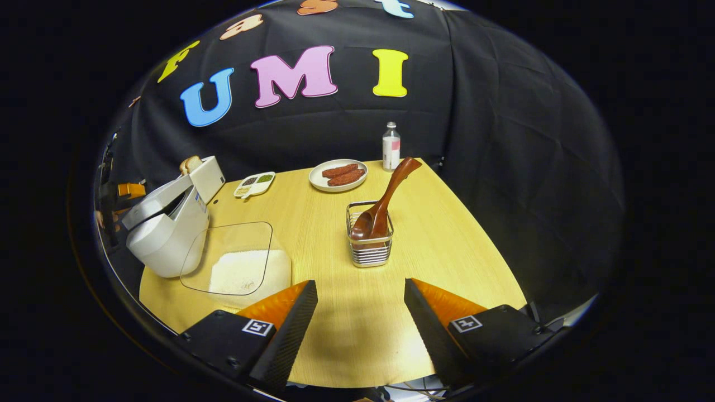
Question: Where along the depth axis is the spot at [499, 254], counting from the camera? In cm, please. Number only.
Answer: 30.1

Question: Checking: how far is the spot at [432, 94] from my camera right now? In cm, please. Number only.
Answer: 68.3

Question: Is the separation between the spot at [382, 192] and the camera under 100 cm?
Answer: Yes

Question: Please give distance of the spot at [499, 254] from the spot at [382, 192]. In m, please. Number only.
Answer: 0.381

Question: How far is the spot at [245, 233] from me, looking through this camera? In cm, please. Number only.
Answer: 32.8

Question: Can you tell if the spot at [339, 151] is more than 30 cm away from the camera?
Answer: Yes

